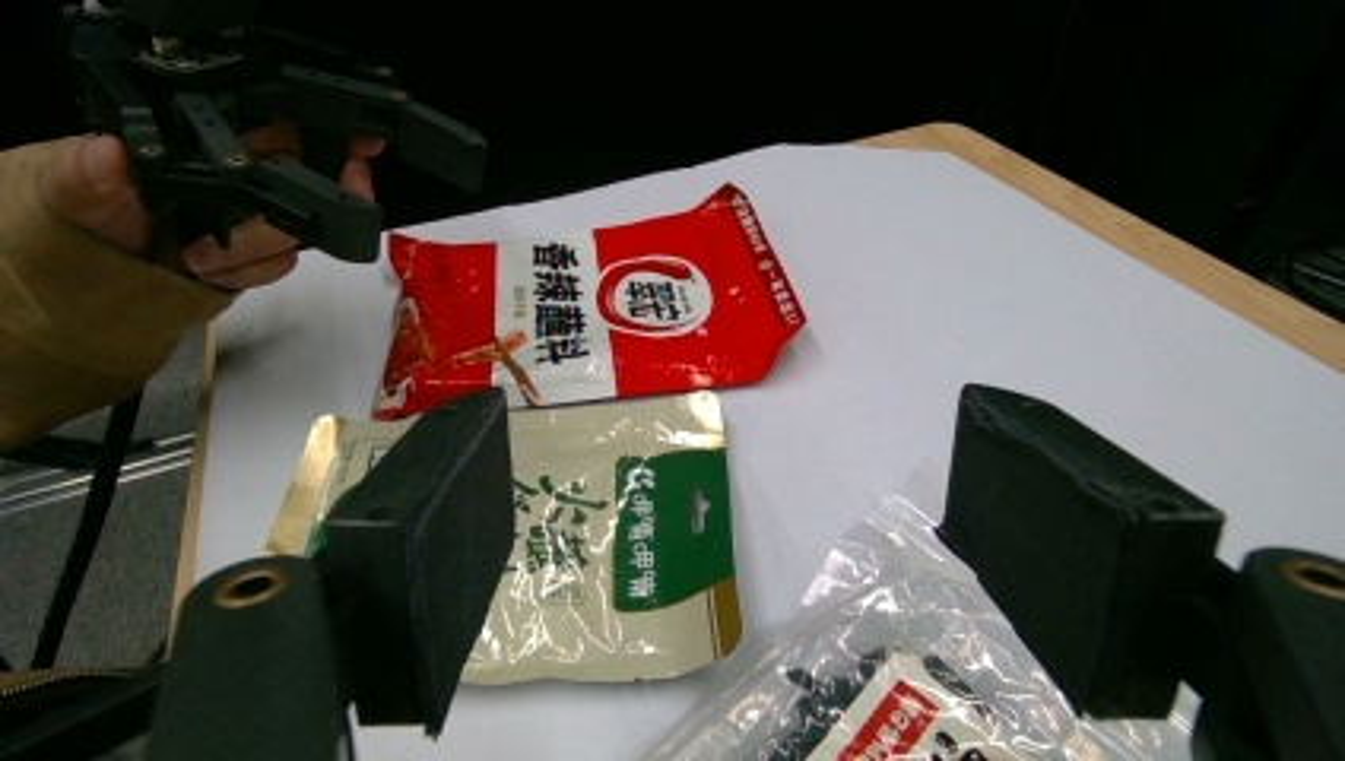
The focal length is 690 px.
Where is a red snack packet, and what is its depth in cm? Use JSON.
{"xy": [642, 309], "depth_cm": 37.6}
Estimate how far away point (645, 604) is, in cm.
24.8
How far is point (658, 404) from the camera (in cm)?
32.3
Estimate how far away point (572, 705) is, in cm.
22.6
